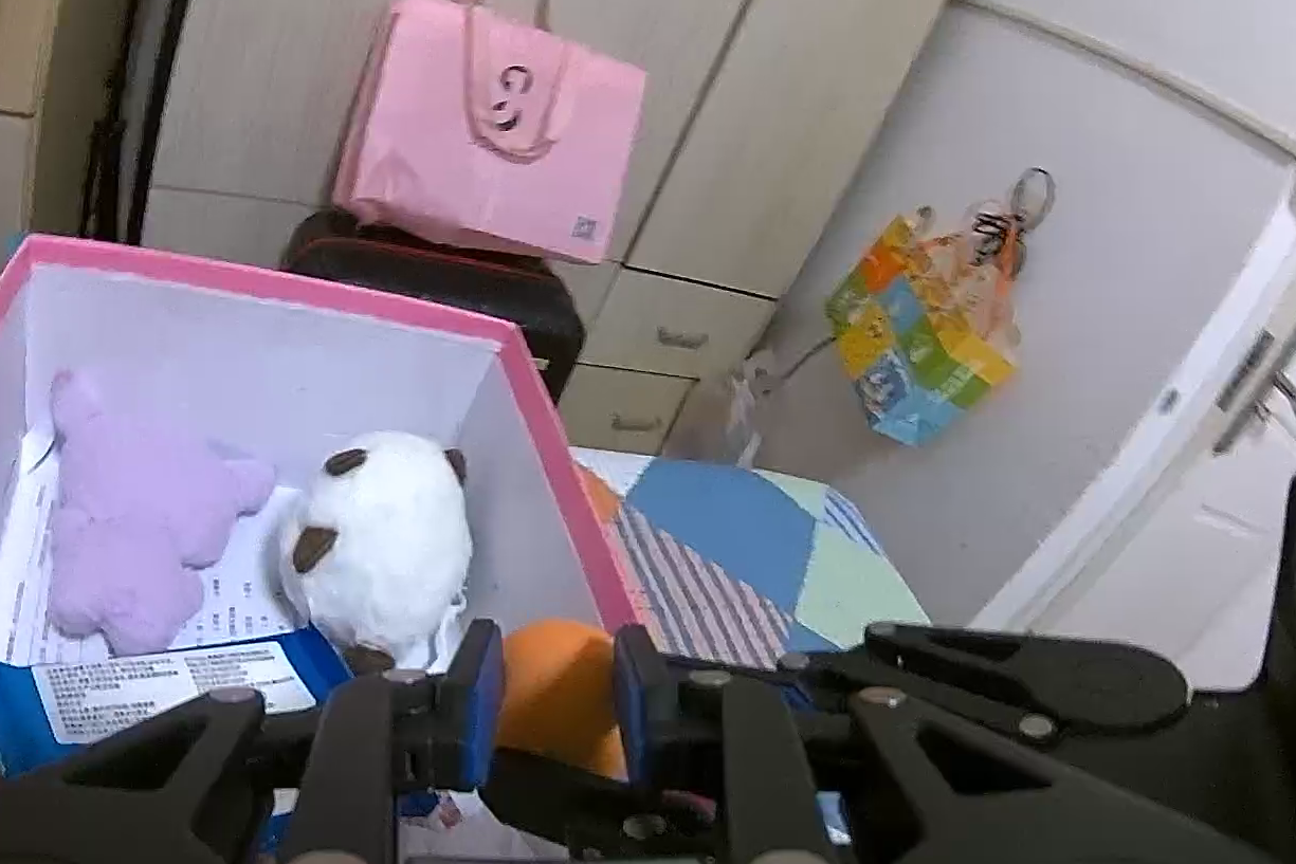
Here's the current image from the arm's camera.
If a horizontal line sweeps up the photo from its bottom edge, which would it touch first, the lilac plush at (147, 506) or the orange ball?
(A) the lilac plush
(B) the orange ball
B
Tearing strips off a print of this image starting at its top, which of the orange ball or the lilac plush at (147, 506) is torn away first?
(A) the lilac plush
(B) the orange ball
A
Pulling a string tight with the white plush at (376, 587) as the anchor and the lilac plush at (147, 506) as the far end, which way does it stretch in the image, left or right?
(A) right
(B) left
B
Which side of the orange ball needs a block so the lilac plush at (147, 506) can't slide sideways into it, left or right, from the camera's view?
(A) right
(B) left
B
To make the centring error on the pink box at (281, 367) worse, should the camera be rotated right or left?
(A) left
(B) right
B
